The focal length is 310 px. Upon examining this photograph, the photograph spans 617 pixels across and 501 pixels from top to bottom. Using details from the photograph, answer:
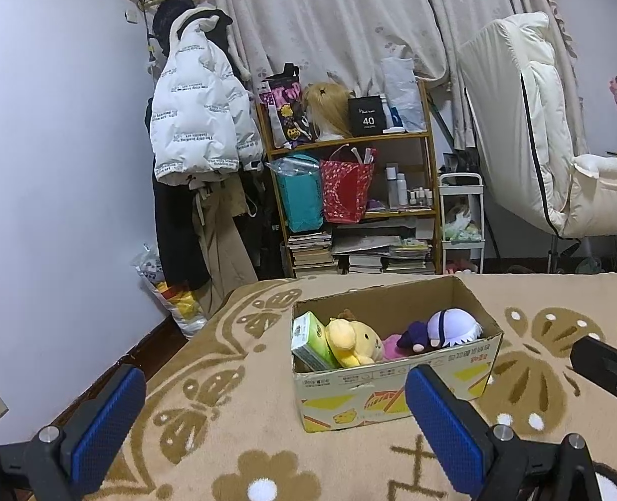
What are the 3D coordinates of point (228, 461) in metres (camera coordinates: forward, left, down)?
(0.291, 0.090, 0.248)

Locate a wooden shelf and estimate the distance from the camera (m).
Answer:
[401,214], 1.246 m

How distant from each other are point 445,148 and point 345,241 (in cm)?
69.2

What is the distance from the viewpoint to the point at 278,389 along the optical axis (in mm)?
408

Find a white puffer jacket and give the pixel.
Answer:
[200, 118]

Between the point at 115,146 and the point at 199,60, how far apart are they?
0.531m

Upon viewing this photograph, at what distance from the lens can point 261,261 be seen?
139.6cm

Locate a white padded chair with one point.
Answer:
[544, 152]

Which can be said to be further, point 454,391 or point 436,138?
point 436,138

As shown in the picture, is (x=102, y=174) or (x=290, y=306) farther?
(x=102, y=174)

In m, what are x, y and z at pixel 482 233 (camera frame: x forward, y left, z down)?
(1.149, -0.736, -0.087)

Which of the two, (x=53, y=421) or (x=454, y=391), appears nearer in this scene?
(x=454, y=391)

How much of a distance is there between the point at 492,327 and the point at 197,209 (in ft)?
3.707

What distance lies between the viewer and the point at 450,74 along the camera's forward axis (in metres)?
1.121

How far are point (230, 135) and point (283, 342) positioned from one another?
0.775 m

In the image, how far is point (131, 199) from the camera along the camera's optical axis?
3.898ft

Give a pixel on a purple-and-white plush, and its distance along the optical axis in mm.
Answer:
(450, 327), 329 mm

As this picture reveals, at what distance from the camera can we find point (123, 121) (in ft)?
3.731

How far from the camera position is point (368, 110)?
45.36 inches

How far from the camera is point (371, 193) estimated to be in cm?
137.0

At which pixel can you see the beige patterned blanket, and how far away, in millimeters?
(265,491), 251 millimeters

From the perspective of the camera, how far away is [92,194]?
39.21 inches

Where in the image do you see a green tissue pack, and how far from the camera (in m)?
(309,339), 0.310 m
